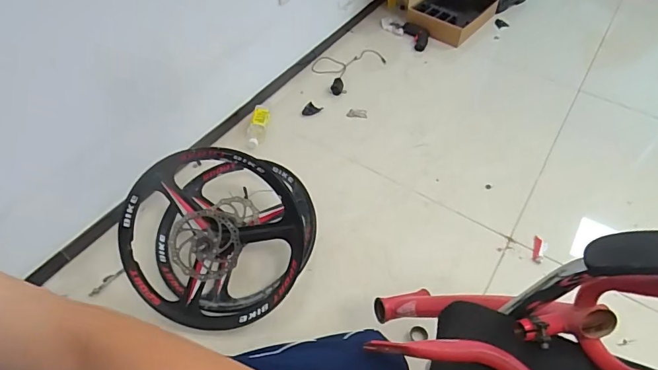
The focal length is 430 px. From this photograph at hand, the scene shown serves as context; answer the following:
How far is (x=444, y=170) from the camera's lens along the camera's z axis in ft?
4.385

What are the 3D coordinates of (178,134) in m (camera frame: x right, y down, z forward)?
(-0.454, -0.153, 1.291)

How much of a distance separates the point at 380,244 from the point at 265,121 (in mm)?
556

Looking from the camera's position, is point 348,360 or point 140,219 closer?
point 348,360

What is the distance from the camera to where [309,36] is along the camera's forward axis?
159.7 centimetres

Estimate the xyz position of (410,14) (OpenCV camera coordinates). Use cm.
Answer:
(35.1, -73.5, 184.0)

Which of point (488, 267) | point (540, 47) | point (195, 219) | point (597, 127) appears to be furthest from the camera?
point (540, 47)

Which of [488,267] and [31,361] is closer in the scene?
[31,361]

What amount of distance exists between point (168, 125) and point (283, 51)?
0.531 m

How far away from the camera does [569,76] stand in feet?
5.465

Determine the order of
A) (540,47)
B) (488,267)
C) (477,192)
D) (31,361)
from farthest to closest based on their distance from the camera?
(540,47), (477,192), (488,267), (31,361)

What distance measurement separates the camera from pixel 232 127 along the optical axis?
54.12 inches

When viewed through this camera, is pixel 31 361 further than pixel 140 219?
No

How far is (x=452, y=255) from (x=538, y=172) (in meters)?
0.423

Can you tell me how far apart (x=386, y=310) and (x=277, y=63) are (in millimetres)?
1063

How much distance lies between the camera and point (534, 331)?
53.1cm

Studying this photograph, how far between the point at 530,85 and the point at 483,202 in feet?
2.084

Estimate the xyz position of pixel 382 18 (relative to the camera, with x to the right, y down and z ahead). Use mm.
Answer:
(235, -738, 1891)

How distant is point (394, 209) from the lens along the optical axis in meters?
1.239

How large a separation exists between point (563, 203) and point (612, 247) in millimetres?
892

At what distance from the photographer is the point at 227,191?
3.956ft

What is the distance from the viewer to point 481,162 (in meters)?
1.347

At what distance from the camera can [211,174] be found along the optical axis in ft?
3.928
